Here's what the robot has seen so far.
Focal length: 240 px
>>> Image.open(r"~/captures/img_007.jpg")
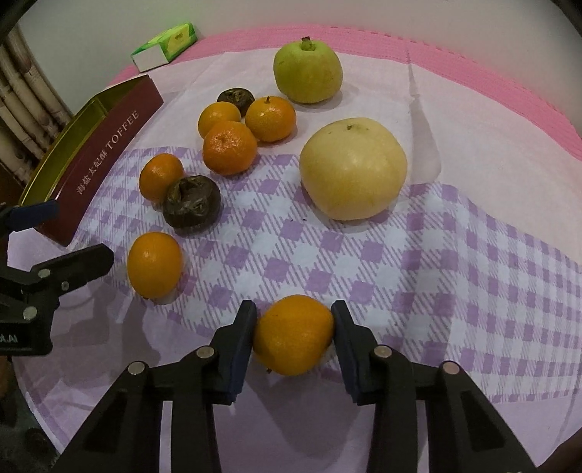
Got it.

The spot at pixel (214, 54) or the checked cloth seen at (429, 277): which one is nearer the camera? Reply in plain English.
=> The checked cloth seen at (429, 277) is closest.
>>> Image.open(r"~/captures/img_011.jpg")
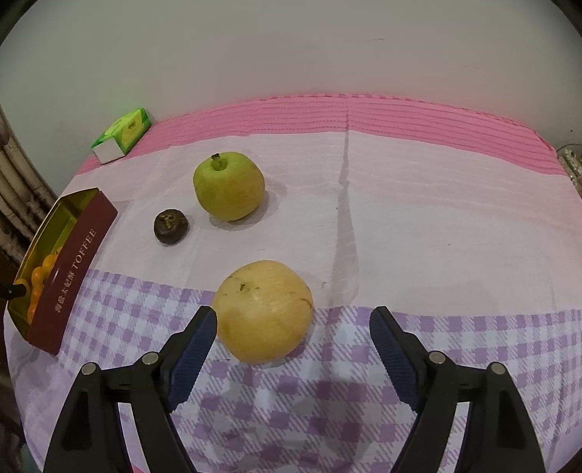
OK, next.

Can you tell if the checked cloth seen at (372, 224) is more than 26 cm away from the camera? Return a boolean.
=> False
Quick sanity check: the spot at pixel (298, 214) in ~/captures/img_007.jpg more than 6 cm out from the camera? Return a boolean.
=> True
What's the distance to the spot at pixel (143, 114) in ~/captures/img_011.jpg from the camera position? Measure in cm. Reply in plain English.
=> Roughly 44.2 cm from the viewpoint.
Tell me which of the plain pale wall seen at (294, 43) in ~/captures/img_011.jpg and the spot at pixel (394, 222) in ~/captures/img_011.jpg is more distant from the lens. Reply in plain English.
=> The plain pale wall seen at (294, 43) in ~/captures/img_011.jpg sits farther back.
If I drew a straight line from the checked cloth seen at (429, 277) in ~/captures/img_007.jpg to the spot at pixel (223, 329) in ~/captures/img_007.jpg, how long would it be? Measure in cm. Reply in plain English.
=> About 11.1 cm apart.
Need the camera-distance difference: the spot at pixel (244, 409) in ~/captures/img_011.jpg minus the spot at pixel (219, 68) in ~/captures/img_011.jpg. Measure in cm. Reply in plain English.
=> Something like -23.7 cm.
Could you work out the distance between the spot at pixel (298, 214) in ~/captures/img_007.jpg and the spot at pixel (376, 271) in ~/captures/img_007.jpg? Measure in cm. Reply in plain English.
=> Looks like 6.0 cm.
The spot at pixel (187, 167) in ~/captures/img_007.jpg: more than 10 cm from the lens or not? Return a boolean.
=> True
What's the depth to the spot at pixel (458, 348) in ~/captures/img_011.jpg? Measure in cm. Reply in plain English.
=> About 12.7 cm from the camera.
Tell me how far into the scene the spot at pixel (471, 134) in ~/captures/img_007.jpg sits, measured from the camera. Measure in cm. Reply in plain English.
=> About 17.6 cm from the camera.
